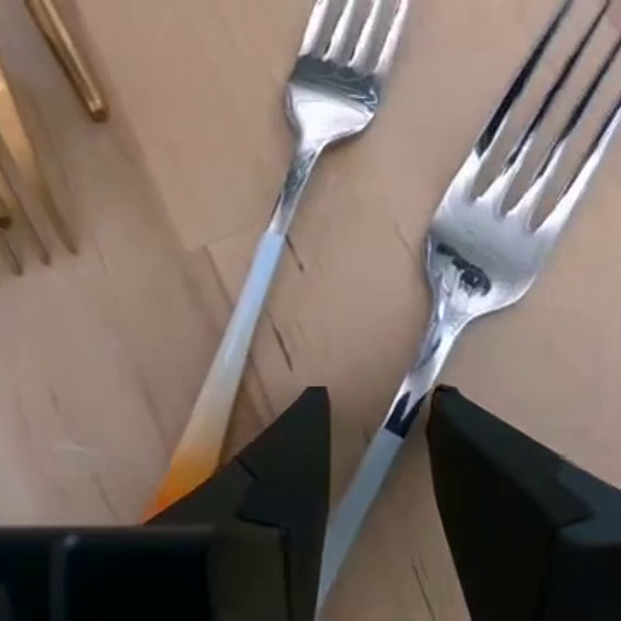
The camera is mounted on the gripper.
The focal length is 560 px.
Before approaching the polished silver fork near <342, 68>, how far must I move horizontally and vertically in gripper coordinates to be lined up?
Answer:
0.9 cm to the left, 6.3 cm up
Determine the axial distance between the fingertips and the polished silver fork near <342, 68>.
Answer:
4.0 cm
